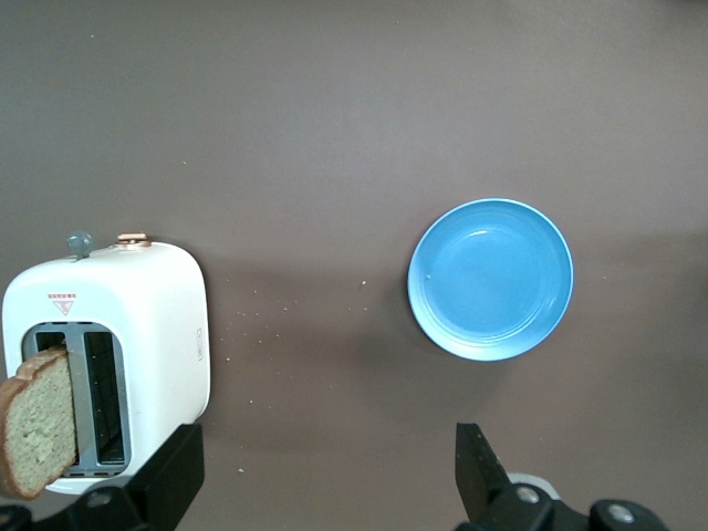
The bread slice at <38, 426> and the toaster at <124, 304>: distance? Answer: 11.7 centimeters
From where this photo was taken, how far away is the toaster at <124, 304>? Answer: 36.9 centimeters
More than 9 centimeters wide: is that true of the blue plate at <490, 273>? (Y/N) Answer: Y
